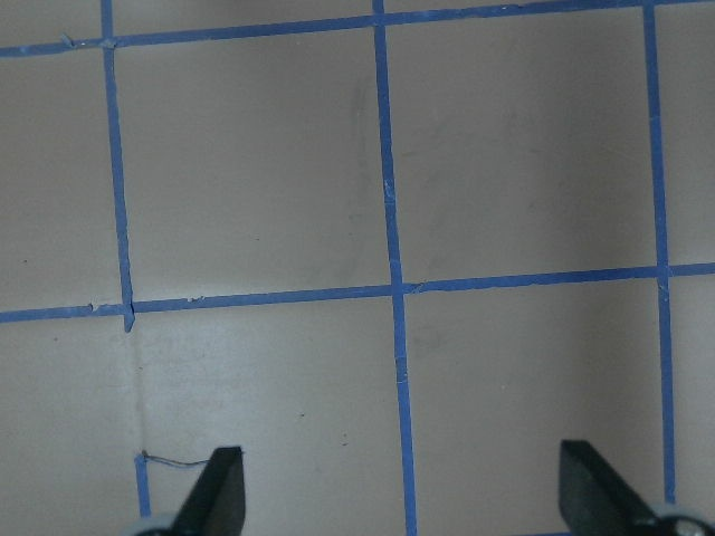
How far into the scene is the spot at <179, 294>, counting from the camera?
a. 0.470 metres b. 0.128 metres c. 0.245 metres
a. 0.470 metres

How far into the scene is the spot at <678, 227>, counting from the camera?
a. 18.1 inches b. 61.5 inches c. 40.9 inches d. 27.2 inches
a. 18.1 inches

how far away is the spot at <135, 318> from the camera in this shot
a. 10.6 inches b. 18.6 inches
b. 18.6 inches

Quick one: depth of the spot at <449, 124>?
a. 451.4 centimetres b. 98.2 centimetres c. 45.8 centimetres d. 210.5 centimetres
c. 45.8 centimetres

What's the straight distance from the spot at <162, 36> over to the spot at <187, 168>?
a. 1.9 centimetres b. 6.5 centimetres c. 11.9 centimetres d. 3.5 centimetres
c. 11.9 centimetres

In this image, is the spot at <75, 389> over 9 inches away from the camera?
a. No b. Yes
b. Yes

